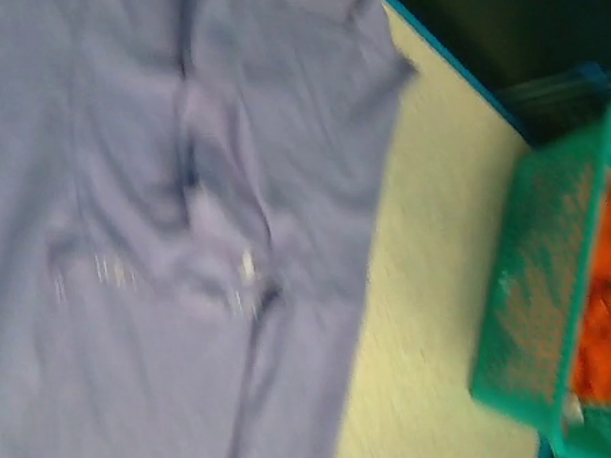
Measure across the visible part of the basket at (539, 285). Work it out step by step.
Physical span ≈ 33.0 cm
Edge pixels: (552, 449), (609, 105)
Span in the image = √((609 - 552)² + (449 - 105)²) = 349 px
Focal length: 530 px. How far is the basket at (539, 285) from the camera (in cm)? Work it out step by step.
Distance from the camera = focal length × physical span / span in the image = 530 × 33.0 / 349 = 50.1 cm
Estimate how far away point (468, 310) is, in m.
0.55
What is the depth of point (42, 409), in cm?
27.9
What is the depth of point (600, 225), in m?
0.55
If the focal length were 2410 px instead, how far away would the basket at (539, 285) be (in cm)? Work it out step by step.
Distance from the camera = focal length × physical span / span in the image = 2410 × 33.0 / 349 = 227.9 cm
